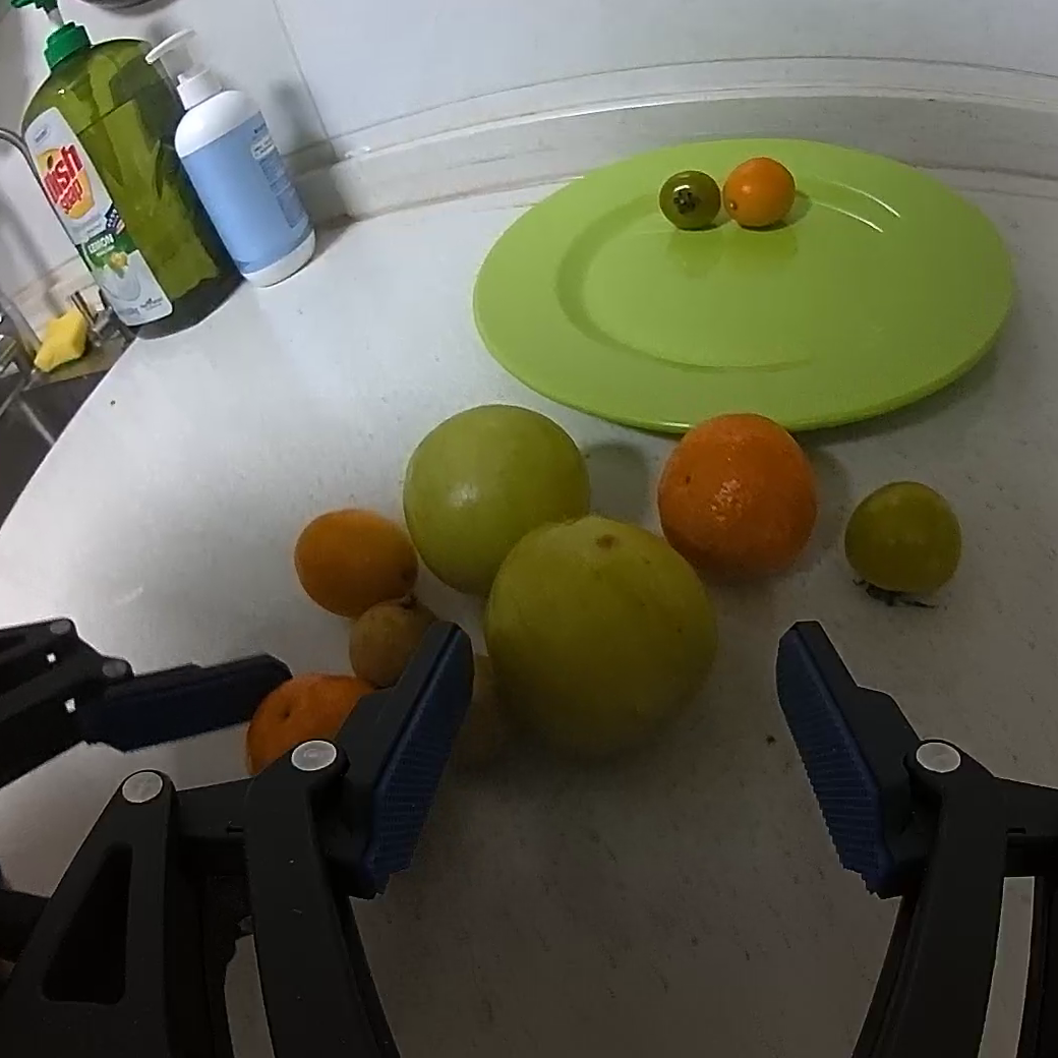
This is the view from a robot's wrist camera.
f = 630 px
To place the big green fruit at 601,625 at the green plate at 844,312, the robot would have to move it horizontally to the right in the image.
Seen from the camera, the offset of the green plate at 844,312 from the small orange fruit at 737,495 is 2.2 inches to the right, 2.5 inches up and 3.1 inches forward.
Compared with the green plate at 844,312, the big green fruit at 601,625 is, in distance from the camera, closer.
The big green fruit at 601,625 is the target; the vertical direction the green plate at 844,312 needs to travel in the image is down.
